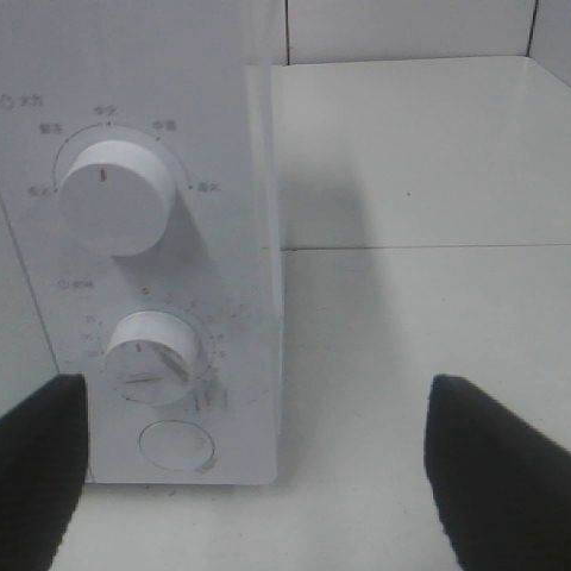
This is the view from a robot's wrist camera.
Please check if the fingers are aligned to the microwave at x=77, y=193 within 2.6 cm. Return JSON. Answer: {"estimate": false}
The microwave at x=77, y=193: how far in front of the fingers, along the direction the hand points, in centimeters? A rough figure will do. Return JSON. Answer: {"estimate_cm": 9}
